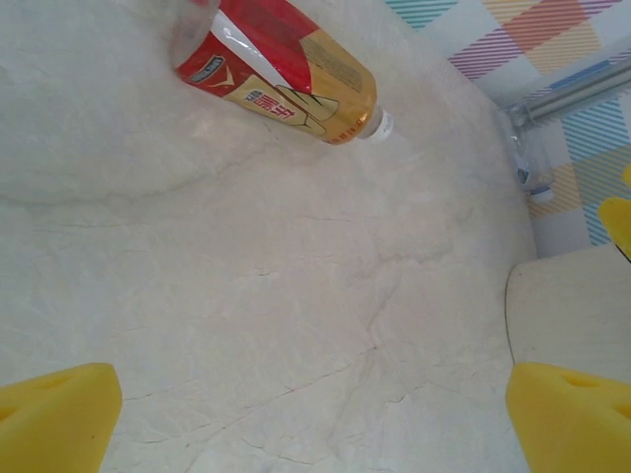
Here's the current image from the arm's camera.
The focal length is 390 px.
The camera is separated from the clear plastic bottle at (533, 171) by 73 cm.
